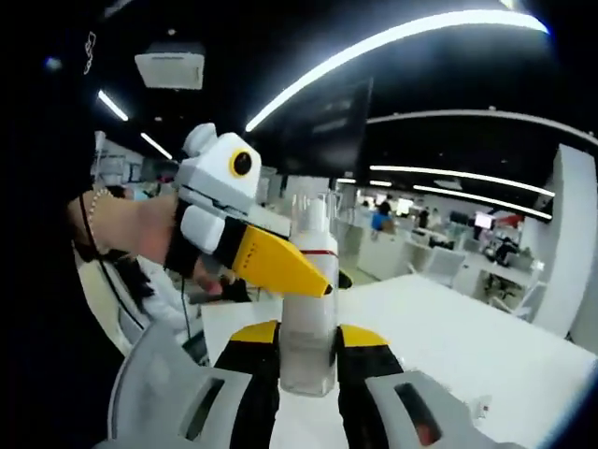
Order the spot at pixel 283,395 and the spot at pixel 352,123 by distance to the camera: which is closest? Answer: It's the spot at pixel 283,395.
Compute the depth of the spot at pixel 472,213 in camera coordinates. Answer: Around 3.81 metres.
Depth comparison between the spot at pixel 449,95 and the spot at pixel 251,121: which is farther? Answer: The spot at pixel 251,121 is further.
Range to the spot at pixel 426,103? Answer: Approximately 2.07 metres.
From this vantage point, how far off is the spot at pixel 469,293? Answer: It's 1.67 metres away.
